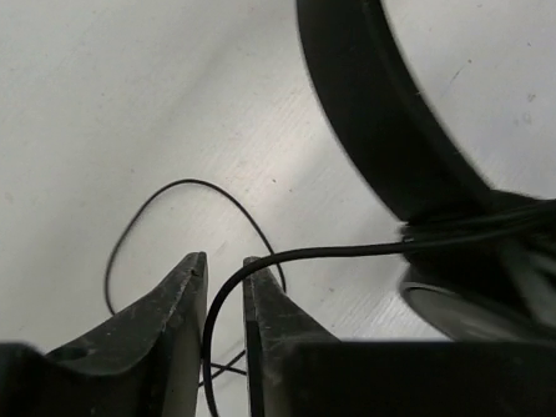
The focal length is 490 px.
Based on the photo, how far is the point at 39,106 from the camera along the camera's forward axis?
13.28 inches

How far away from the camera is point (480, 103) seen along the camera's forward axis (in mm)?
347

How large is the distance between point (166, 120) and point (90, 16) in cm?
9.6

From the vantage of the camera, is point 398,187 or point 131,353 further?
point 398,187

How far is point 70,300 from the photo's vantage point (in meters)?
0.325

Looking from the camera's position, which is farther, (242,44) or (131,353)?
(242,44)

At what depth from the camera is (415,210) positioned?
123 millimetres

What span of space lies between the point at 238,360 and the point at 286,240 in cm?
8.6

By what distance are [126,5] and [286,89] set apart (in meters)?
0.131

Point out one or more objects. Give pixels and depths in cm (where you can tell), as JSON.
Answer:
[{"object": "thin black cord", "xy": [350, 251]}, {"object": "earcups", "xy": [526, 301], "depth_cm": 11.8}]

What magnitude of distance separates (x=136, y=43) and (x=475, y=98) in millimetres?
241

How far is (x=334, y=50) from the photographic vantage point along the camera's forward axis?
0.118m

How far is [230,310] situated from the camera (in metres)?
0.328

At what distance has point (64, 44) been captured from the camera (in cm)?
34.2

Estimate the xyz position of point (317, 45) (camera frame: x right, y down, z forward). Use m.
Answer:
(0.010, -0.040, 0.123)

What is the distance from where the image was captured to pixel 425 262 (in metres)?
0.134

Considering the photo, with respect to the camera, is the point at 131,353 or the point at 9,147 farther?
the point at 9,147

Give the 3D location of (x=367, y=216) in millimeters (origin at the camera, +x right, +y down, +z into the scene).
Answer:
(60, 6, 337)
